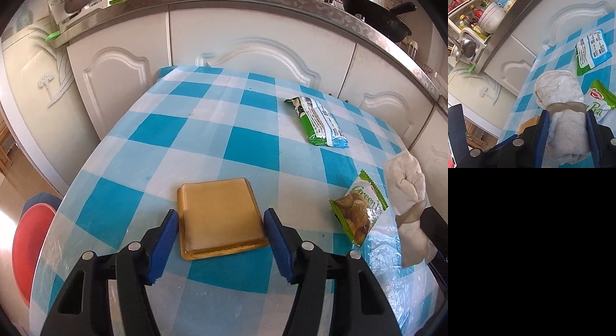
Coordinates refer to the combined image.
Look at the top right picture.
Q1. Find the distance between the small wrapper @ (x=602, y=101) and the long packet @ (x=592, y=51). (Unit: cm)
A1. 12.6

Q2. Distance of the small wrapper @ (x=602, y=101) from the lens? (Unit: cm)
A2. 15.4

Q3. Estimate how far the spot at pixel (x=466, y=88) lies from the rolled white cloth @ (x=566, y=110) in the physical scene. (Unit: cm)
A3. 88.4

